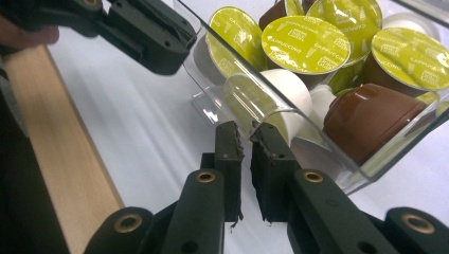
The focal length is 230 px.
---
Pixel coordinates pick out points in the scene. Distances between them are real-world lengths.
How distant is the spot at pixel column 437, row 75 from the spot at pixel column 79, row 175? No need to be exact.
0.26 m

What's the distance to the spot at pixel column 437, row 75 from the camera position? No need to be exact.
0.14 m

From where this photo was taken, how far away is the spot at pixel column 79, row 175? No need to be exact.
0.19 m

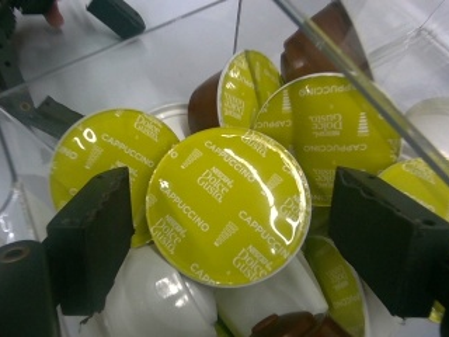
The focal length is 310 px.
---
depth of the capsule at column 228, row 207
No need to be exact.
0.10 m

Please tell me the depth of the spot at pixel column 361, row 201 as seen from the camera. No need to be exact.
0.08 m

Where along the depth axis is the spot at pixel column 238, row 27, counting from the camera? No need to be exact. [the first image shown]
0.15 m

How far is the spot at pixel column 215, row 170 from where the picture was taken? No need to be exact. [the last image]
0.10 m

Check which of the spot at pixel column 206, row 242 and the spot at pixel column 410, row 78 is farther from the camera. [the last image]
The spot at pixel column 410, row 78

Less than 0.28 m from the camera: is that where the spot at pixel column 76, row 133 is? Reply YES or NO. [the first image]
YES

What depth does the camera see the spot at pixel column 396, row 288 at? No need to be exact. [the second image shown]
0.07 m

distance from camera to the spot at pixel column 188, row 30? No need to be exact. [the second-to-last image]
0.12 m

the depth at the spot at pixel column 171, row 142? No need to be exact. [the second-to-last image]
0.19 m

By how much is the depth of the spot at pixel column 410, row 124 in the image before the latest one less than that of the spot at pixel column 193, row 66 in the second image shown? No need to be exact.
0.14 m

